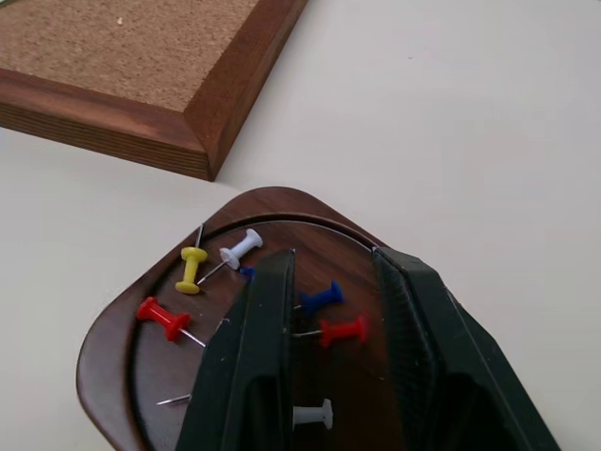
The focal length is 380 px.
the spot at pixel 310,361 z distance from camera: 10.3 centimetres
deeper object, the spot at pixel 338,211 vs the spot at pixel 115,424: The spot at pixel 338,211
real distance the spot at pixel 338,211 to the spot at pixel 149,337: 7.9 centimetres
the spot at pixel 149,337 z distance from camera: 10.3 centimetres
depth at the spot at pixel 191,135: 13.9 centimetres
sensor-to-spot at pixel 317,424 distance: 9.2 centimetres
